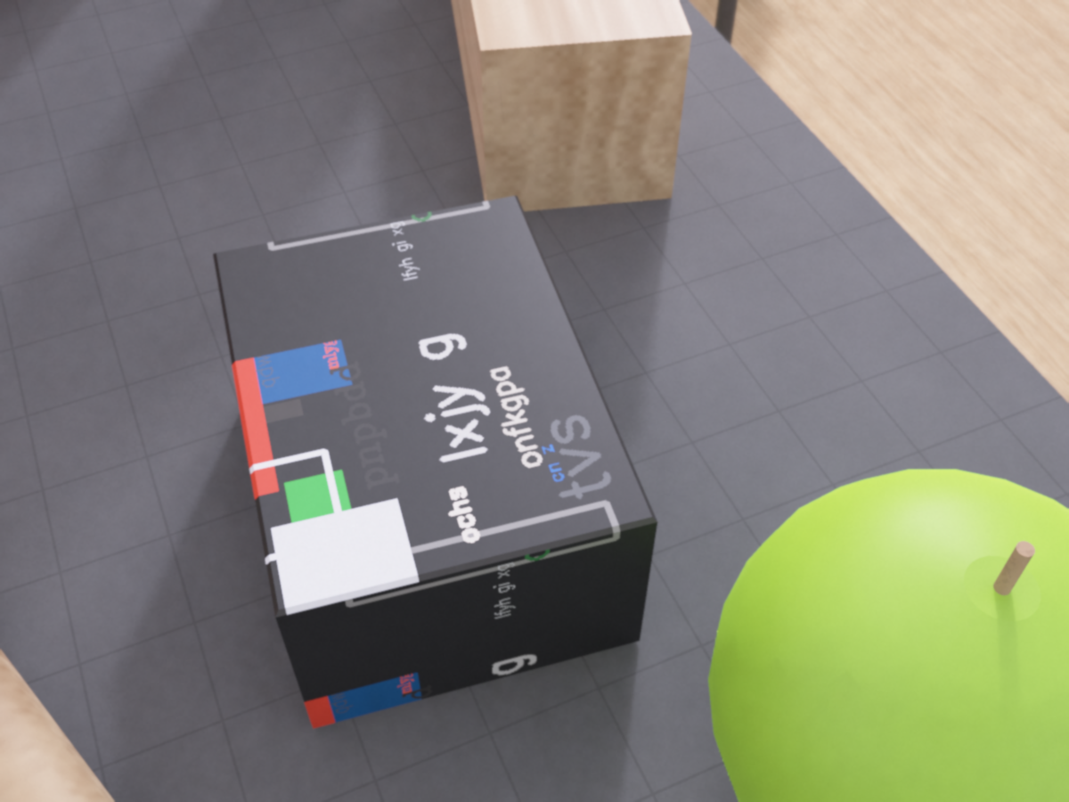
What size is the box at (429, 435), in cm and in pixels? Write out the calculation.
Physical size ≈ 9.7 cm
Edges: (373, 222), (495, 679)
Size in pixels = √((495 − 373)² + (679 − 222)²) = 473 px
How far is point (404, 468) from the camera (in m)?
0.207
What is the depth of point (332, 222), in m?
0.314
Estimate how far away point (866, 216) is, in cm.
31.6
